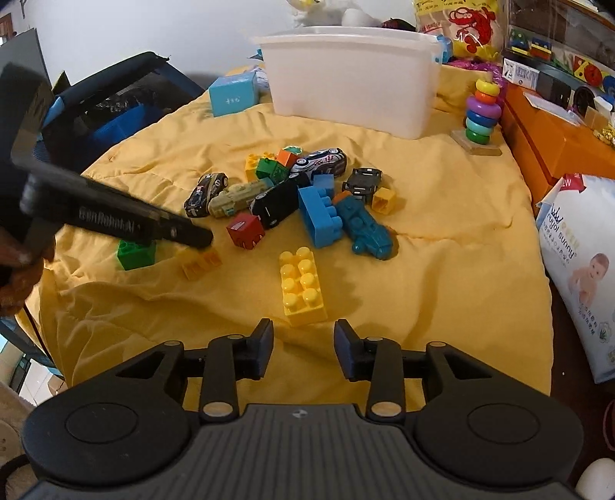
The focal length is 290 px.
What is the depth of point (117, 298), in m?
0.194
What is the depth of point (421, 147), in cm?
32.8
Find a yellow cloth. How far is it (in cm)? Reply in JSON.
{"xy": [442, 269], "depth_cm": 19.5}
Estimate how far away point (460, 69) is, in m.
0.391
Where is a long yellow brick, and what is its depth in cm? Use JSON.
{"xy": [302, 287], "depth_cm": 18.2}
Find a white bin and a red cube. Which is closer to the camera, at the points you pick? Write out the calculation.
White bin: at (352, 77), depth ~ 32.2 cm
Red cube: at (245, 231), depth ~ 22.4 cm
Depths: 22.4 < 32.2
Closer: red cube
